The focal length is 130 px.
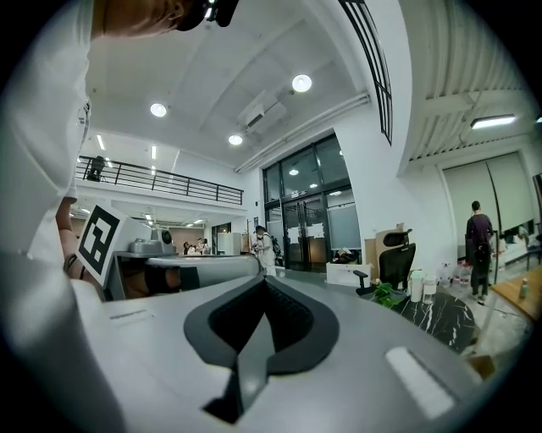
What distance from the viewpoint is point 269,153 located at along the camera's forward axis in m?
5.234

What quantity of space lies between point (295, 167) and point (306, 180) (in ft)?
2.883

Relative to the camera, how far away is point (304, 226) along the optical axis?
14.231 feet

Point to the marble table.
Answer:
[444, 318]

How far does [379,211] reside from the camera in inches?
99.96

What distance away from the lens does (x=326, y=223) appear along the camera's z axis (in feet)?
12.492

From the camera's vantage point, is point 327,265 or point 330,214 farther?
point 330,214

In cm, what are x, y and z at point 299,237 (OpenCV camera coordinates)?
(110.4, 83.9, 443.4)

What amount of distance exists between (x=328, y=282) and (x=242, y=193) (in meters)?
5.447

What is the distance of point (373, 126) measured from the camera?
8.493 feet

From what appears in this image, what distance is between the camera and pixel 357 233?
3110 mm

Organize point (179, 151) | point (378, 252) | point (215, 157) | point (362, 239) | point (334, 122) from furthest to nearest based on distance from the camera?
point (215, 157) → point (179, 151) → point (334, 122) → point (362, 239) → point (378, 252)

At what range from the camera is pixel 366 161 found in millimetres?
2800

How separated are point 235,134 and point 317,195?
4.253 meters

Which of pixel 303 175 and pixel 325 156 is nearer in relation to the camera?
pixel 325 156

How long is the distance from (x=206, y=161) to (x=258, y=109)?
3476 mm

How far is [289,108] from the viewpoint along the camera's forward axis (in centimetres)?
377.9

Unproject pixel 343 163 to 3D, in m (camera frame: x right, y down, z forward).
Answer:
(2.388, -1.595, 3.580)
